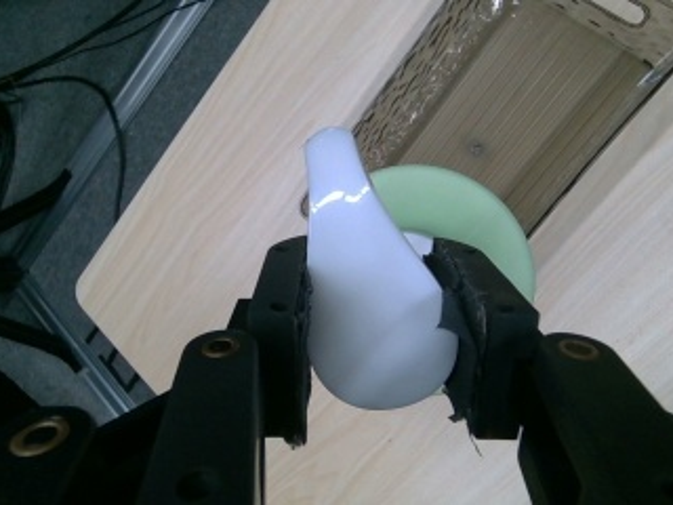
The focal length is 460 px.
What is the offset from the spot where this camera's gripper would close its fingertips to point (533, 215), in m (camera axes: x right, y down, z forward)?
(0.158, -0.039, 0.274)

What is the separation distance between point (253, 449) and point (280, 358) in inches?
1.04

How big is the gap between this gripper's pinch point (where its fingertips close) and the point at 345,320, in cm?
2.1

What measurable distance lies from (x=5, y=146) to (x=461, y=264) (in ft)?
5.51

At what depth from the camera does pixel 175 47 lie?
1.20 metres

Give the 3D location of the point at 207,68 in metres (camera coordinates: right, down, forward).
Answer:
(-0.337, -0.480, 1.183)

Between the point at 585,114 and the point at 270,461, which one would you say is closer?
the point at 585,114

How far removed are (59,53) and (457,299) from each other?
1593 millimetres

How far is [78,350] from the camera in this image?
1316 millimetres

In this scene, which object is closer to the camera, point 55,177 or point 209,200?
point 209,200

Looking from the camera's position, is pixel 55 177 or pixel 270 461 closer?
pixel 270 461

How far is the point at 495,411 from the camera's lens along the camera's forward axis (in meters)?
0.08

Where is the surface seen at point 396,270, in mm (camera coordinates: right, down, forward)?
(12, 4, 94)

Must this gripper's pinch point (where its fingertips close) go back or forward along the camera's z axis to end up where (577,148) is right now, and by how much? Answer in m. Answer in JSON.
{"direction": "forward", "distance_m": 0.263}

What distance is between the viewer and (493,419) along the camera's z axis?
0.267ft

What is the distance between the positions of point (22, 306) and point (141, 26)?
89.6 centimetres

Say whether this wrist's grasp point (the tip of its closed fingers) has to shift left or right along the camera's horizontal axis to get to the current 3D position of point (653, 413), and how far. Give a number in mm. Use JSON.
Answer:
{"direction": "right", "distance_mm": 31}

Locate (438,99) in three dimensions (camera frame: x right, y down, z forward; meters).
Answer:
(0.091, -0.136, 0.406)

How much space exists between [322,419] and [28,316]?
1.29 meters

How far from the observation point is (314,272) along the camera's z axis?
3.93 inches

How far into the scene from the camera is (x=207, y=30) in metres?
1.18

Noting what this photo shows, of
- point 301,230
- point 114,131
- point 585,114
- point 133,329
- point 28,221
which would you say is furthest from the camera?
point 28,221

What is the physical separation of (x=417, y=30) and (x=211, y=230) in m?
0.28

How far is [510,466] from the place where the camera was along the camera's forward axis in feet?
1.33

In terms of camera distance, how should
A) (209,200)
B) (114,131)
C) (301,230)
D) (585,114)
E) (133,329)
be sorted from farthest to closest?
(114,131) > (133,329) > (209,200) > (301,230) > (585,114)

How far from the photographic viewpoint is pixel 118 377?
1287mm

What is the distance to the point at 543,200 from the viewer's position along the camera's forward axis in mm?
385
